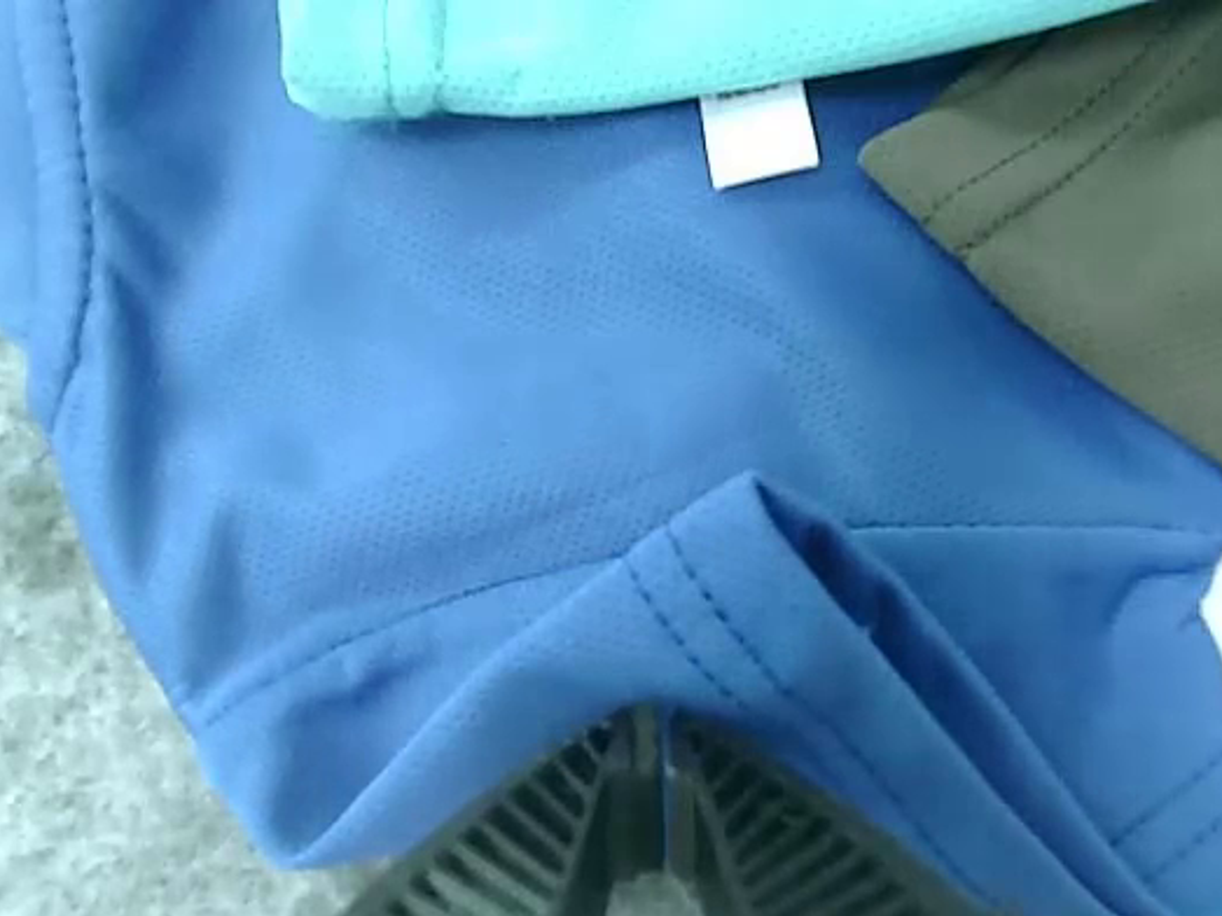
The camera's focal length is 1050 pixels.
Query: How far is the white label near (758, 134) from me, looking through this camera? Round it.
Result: Maybe 14 cm.
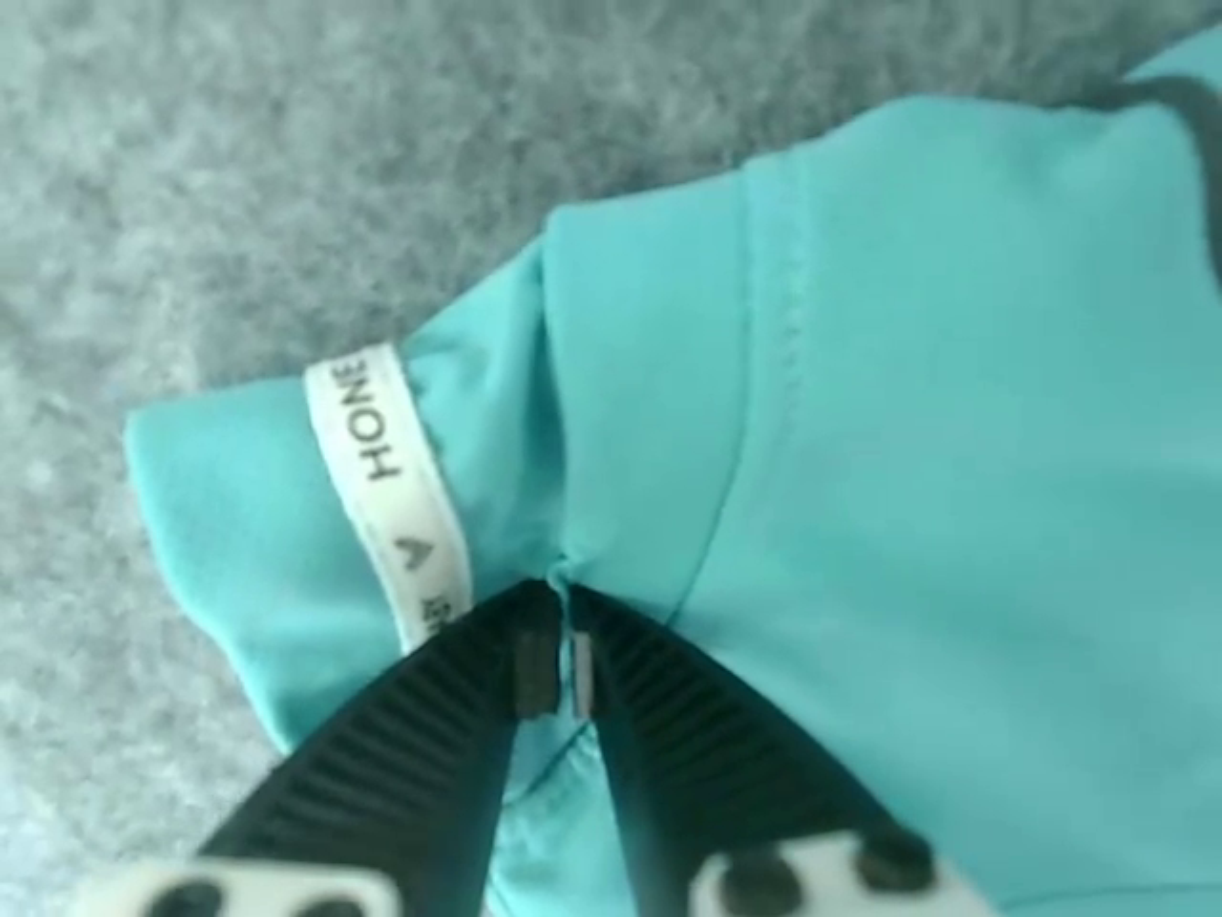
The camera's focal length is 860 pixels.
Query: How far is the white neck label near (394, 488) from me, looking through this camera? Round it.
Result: Maybe 10 cm.
